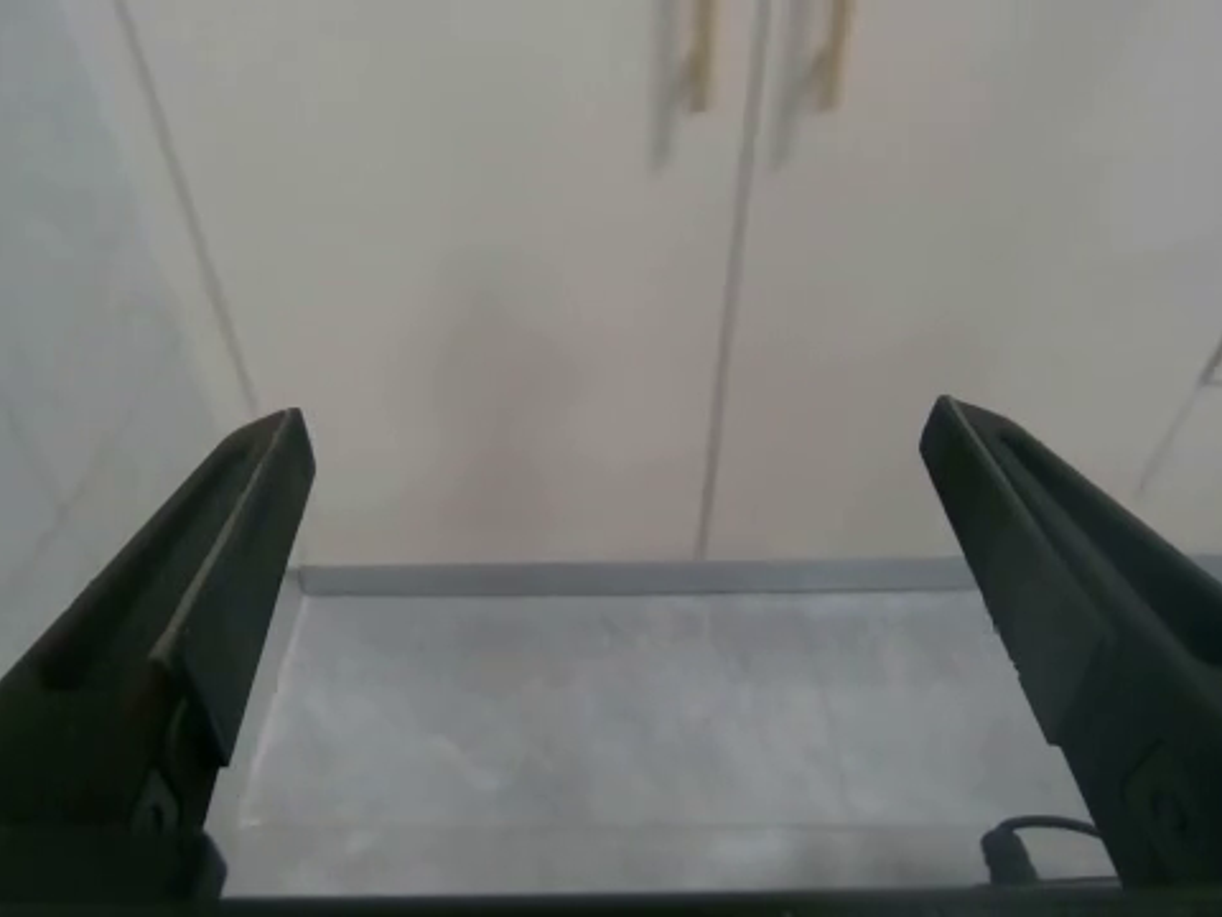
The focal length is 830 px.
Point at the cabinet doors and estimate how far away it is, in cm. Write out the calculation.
Pixel: (510, 255)
Opposite edges: (225, 281), (724, 281)
Size in the image = 724 − 225 = 499 px
Real size ≈ 36.6 cm
Distance = focal length × real size / size in the image = 830 × 36.6 / 499 = 60.9 cm
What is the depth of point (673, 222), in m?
0.581
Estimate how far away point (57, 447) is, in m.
0.498
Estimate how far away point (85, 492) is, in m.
0.523
